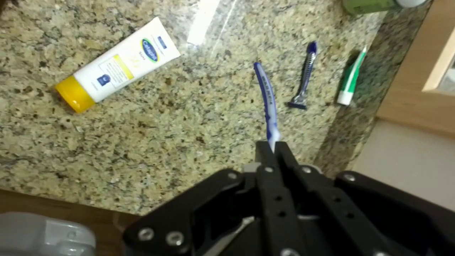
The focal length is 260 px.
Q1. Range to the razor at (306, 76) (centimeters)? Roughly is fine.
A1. 49 cm.

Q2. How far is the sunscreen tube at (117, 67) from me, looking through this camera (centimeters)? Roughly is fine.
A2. 35 cm.

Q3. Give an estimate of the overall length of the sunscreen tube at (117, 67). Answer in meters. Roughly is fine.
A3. 0.16 m.

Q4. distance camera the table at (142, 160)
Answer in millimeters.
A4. 420 mm.

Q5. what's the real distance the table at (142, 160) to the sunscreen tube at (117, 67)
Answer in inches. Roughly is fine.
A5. 6 in.

